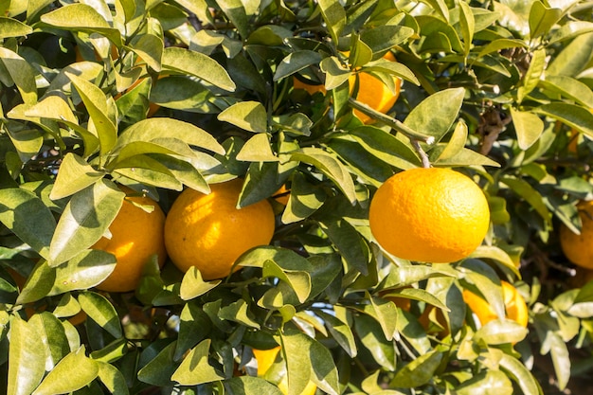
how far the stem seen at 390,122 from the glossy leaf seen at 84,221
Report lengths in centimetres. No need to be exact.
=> Approximately 21cm.
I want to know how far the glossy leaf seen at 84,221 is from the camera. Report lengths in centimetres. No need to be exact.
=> Approximately 65cm.
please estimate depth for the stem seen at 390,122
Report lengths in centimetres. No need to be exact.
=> Approximately 72cm.
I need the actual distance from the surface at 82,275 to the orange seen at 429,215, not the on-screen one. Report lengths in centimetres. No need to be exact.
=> Approximately 22cm.
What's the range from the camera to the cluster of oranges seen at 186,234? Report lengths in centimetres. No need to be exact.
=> Approximately 73cm.
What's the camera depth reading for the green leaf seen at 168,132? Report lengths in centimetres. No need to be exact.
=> Approximately 68cm.
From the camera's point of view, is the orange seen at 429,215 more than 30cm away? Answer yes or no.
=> Yes.
